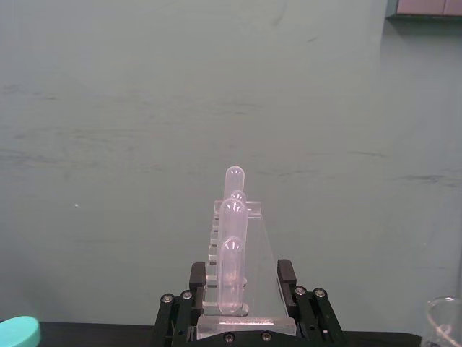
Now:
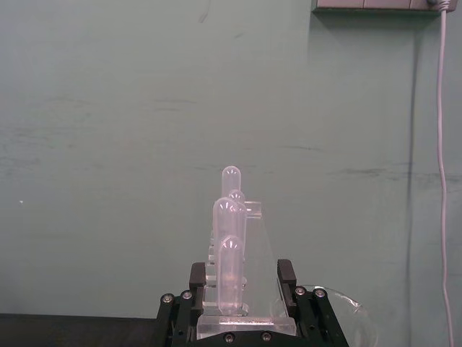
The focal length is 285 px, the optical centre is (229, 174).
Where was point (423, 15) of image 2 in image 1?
out of view
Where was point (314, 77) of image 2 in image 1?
[384, 84]
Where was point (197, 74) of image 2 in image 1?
[269, 77]
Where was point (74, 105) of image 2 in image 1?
[140, 105]
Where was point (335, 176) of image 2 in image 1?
[396, 182]
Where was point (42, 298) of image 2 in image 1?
[89, 301]
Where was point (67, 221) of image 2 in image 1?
[122, 223]
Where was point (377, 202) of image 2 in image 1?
[434, 209]
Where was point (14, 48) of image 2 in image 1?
[83, 45]
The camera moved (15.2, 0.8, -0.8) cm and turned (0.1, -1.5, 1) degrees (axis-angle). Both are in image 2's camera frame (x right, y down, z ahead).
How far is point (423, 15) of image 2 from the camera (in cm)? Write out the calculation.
In image 1: out of view, so can't triangulate
Estimated depth ≈ 53.7 cm
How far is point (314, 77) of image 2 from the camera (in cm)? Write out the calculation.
In image 1: (384, 84)
Lens distortion: small
Without the rotation = (384, 84) rotated by (-0.1, 1.5, -1) degrees = (392, 80)
Shift in x = 392 − 314 = 78 px
Pixels from centre = 392 − 229 = 163 px
Depth = (focal length × move right − pixels from centre × move ahead) / shift = (285 × 15.2 − 163 × (-0.8)) / 78 = (4332 − (-130.4)) / 78 = 4462.4 / 78 = 57.2 cm
